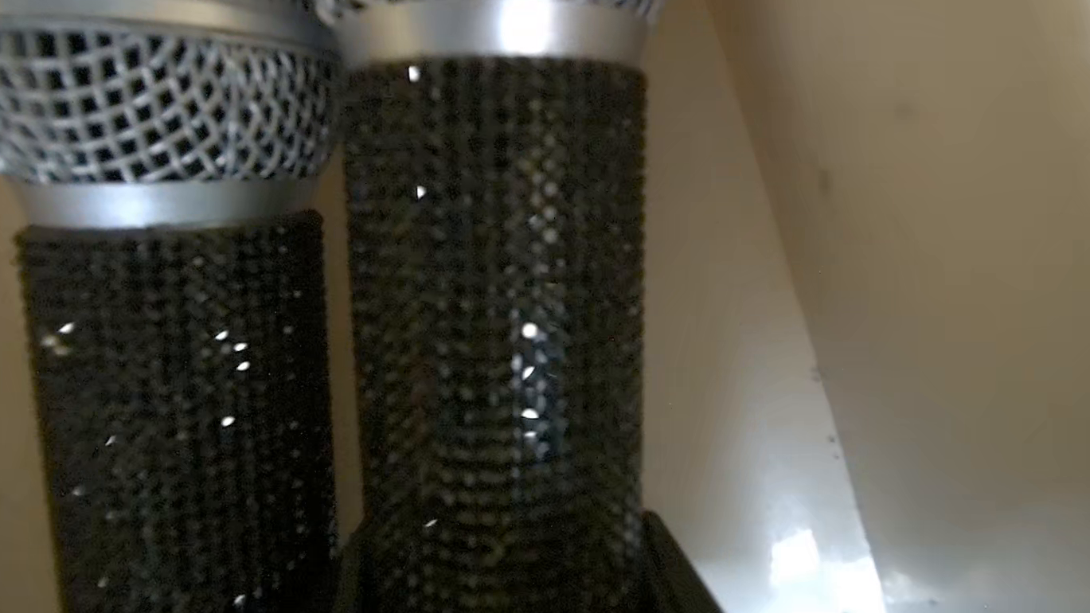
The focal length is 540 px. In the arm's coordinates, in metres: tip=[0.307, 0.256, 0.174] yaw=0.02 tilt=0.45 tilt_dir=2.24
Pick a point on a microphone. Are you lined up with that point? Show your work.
Microphone: at (128, 42)
Going straight down, the gripper lands at: (506, 542)
Gap right in the image ≈ -0.041 m
Gap up in the image ≈ 0.076 m
Image right, in the arm's axes = (cos(yaw), sin(yaw)) = (cos(0.02), sin(0.02)) = (1.000, 0.020)
Image up, in the arm's axes = (-sin(yaw), cos(yaw)) = (-0.020, 1.000)
Move = gap right × image right + gap up × image up = -0.041 × (1.000, 0.020) + 0.076 × (-0.020, 1.000) = (-0.043, 0.075) m
New position = tip + move = (0.307, 0.256) + (-0.043, 0.075) = (0.264, 0.331) m
Distance to move = √((-0.043)² + 0.075²) = 0.086 m
Lined up (within 0.02 m)? 0.086 ≥ 0.02, so no
